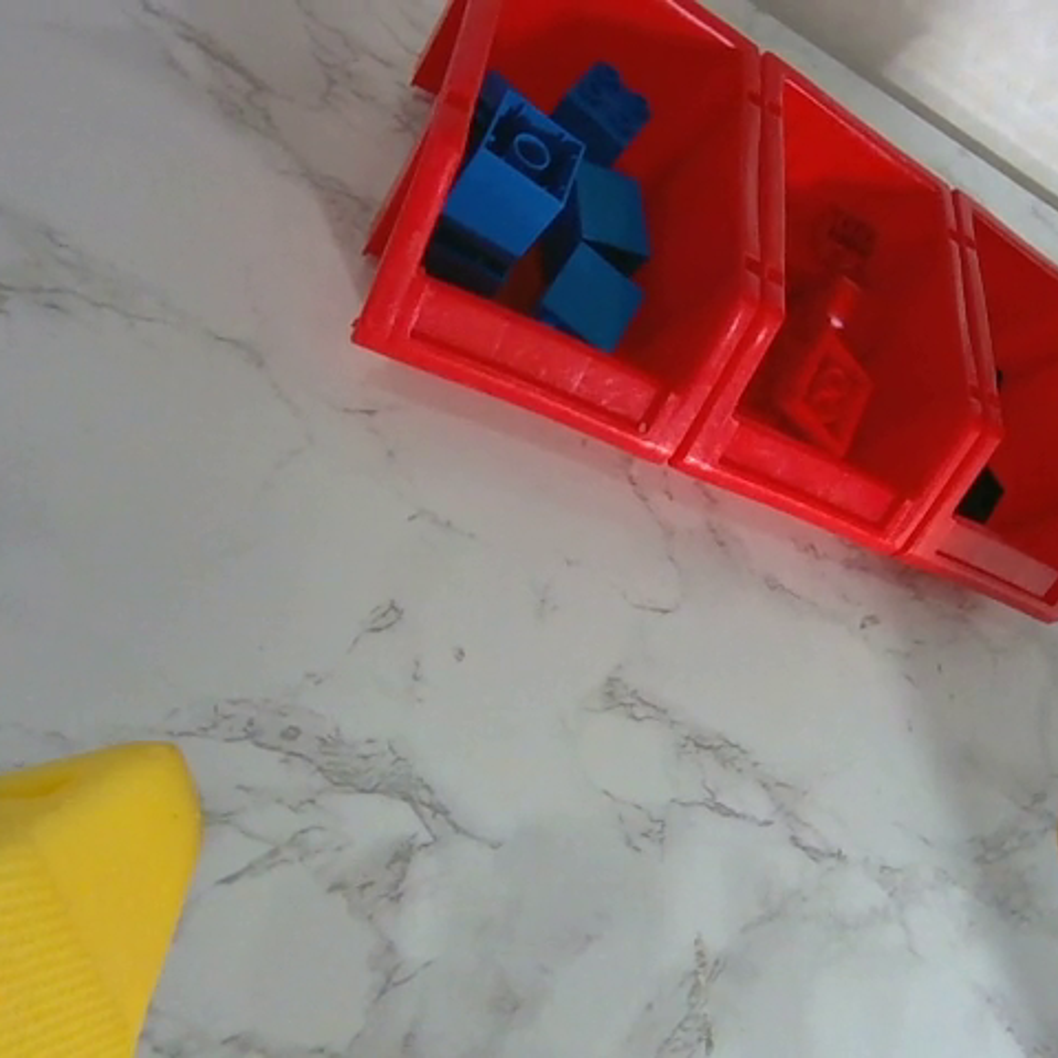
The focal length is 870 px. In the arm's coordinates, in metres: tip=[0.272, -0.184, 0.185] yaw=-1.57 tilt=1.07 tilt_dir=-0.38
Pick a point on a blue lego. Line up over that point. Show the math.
Blue lego: pixel (602, 111)
Spot straight below the gripper: (254, 863)
Error right in the picture ≈ 0.070 m
Error up in the picture ≈ 0.284 m
Picture right, in the arm's axes = (cos(yaw), sin(yaw)) = (cos(-1.57), sin(-1.57)) = (0.001, -1.000)
Picture up, in the arm's axes = (-sin(yaw), cos(yaw)) = (1.000, 0.001)
Move = error right · picture right + error up · picture up = 0.070 · (0.001, -1.000) + 0.284 · (1.000, 0.001) = (0.284, -0.070) m
New position = tip + move = (0.272, -0.184) + (0.284, -0.070) = (0.556, -0.254) m
Length of the move = √(0.284² + (-0.070)²) = 0.292 m
Lined up to begin with (within 0.02 m)? 0.292 ≥ 0.02, so no
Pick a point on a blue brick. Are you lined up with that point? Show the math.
Blue brick: pixel (514, 186)
Spot straight below the gripper: (254, 863)
Error right in the picture ≈ 0.027 m
Error up in the picture ≈ 0.199 m
Picture right, in the arm's axes = (cos(yaw), sin(yaw)) = (cos(-1.57), sin(-1.57)) = (0.001, -1.000)
Picture up, in the arm's axes = (-sin(yaw), cos(yaw)) = (1.000, 0.001)
Move = error right · picture right + error up · picture up = 0.027 · (0.001, -1.000) + 0.199 · (1.000, 0.001) = (0.199, -0.027) m
New position = tip + move = (0.272, -0.184) + (0.199, -0.027) = (0.471, -0.211) m
Length of the move = √(0.199² + (-0.027)²) = 0.201 m
Lined up (within 0.02 m)? 0.201 ≥ 0.02, so no
